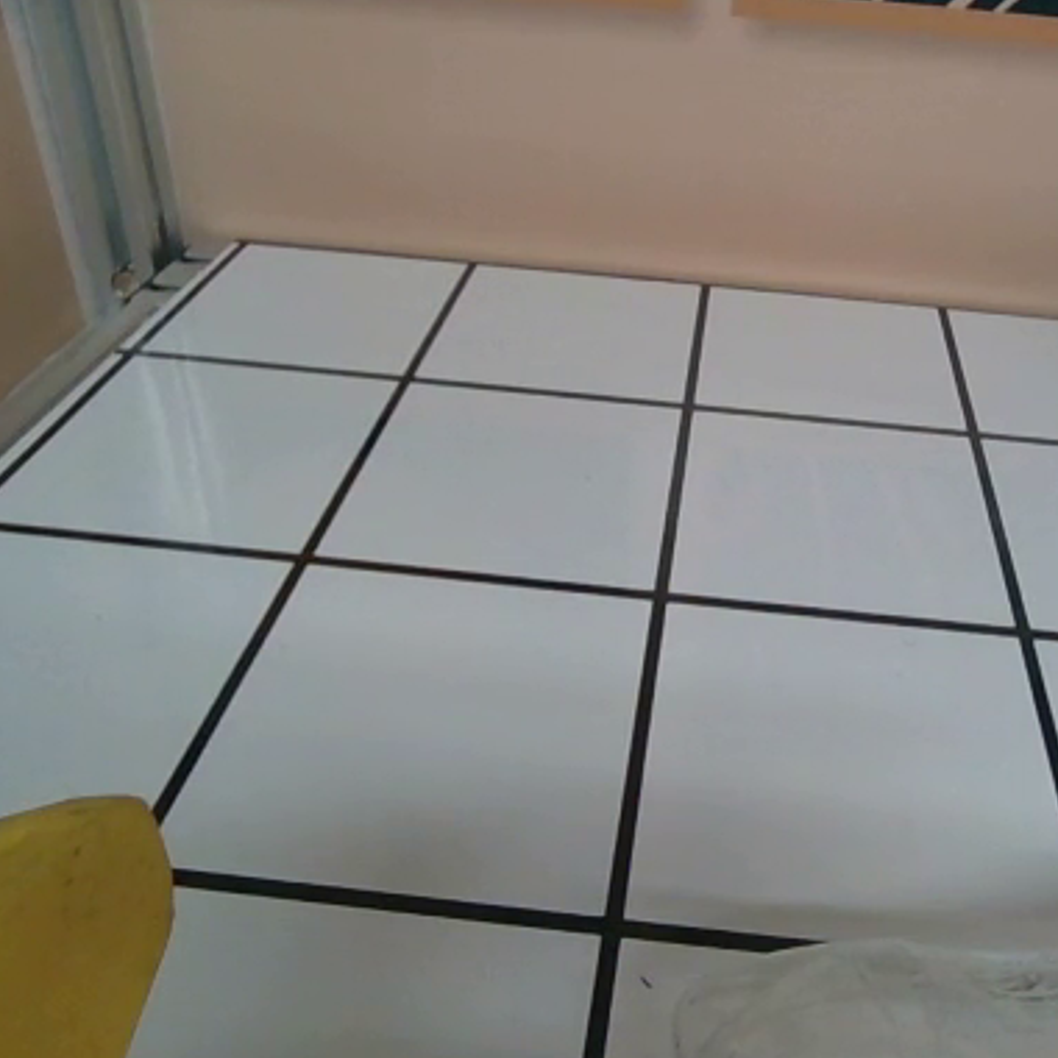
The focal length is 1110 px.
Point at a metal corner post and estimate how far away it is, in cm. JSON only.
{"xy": [59, 32], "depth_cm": 43.9}
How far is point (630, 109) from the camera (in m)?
0.471
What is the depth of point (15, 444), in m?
0.342
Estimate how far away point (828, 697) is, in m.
0.274
